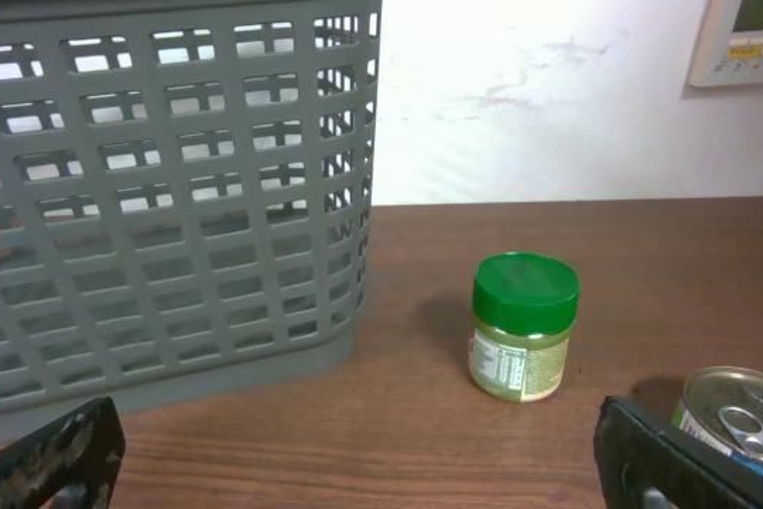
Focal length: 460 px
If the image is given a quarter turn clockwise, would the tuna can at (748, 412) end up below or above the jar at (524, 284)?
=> Below
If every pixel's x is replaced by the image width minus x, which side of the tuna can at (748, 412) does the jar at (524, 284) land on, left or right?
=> Right
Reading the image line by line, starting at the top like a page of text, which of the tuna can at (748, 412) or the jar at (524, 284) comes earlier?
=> The jar
